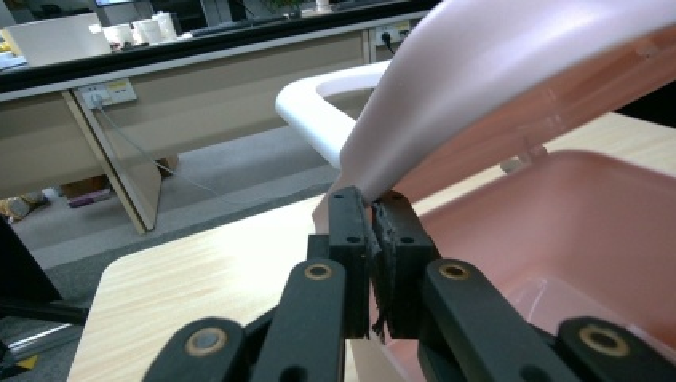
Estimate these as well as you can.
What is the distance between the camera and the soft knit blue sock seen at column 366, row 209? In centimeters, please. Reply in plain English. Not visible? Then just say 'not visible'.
not visible
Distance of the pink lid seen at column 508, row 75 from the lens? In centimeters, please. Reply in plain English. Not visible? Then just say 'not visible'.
Depth: 7.1cm.
